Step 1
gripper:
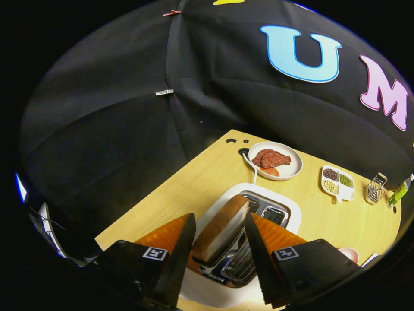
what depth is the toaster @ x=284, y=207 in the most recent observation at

0.157 metres.

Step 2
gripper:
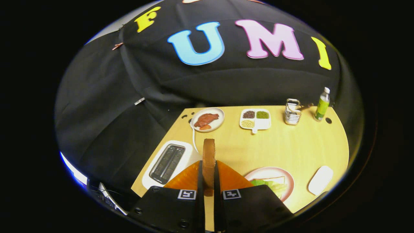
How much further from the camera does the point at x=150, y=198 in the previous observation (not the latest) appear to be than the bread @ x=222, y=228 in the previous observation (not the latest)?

0.299 metres.

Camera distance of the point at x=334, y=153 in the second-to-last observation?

0.431 metres.

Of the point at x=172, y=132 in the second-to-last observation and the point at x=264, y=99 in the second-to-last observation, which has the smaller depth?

The point at x=264, y=99 in the second-to-last observation.

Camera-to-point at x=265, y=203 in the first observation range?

0.165 metres.

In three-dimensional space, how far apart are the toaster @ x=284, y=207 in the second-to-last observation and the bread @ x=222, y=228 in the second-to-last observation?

0.105 metres.

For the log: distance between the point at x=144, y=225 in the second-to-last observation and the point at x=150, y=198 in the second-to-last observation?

0.106 metres.

